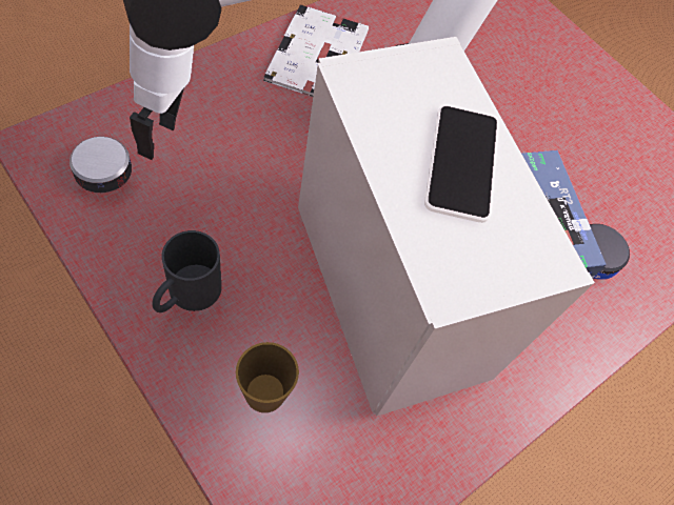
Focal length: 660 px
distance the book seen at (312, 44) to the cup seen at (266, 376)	61cm.
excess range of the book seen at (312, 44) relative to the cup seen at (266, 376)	30cm.
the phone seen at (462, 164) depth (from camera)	70cm.
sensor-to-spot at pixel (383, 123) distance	73cm.
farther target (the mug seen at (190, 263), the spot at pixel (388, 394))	The mug seen at (190, 263).
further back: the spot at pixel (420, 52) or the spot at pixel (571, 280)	The spot at pixel (420, 52).
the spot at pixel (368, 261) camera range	75cm.
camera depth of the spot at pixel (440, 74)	77cm.
